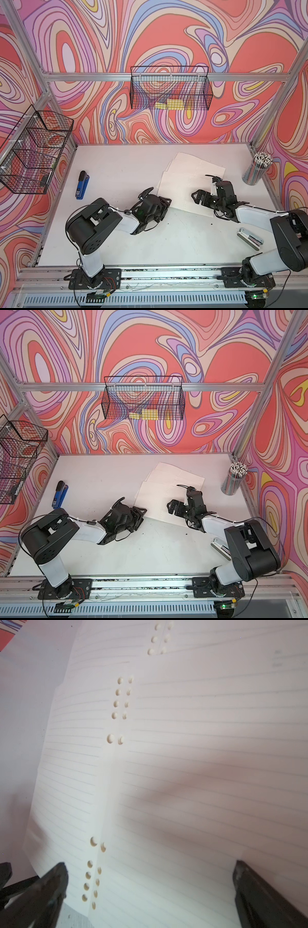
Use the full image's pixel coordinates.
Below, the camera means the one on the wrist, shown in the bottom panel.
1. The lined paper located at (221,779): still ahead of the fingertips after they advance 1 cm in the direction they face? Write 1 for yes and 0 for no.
1
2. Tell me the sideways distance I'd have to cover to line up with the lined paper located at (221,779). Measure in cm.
right: 4.2
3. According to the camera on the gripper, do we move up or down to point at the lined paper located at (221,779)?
up
